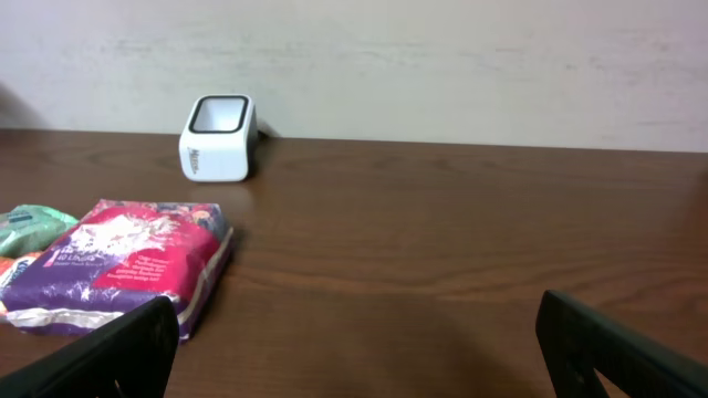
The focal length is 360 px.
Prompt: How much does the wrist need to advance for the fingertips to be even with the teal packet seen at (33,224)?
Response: ~22.3 centimetres

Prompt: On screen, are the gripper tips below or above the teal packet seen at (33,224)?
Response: below

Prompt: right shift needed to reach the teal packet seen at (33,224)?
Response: no

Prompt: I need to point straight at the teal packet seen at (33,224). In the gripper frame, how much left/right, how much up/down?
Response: left: 30.4 centimetres and down: 9.3 centimetres

